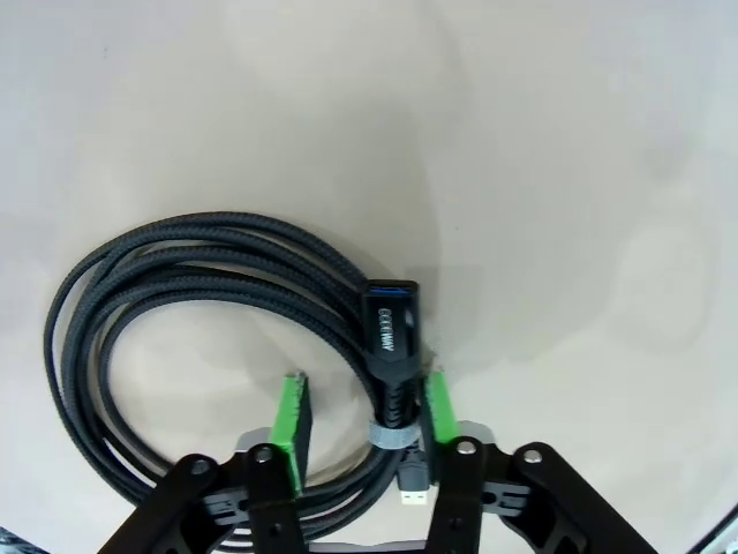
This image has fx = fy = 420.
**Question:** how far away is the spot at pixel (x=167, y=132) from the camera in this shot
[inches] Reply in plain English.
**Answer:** Depth: 4.3 in.

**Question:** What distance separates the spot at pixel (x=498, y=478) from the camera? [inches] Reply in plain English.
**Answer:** About 3.8 in from the camera.

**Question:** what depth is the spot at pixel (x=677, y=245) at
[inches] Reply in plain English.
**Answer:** Close to 5.7 in.

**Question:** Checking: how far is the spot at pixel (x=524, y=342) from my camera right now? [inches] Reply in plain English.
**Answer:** Close to 6.1 in.

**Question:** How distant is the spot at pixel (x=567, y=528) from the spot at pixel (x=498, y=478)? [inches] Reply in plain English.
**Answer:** Best guess: 0.9 in.

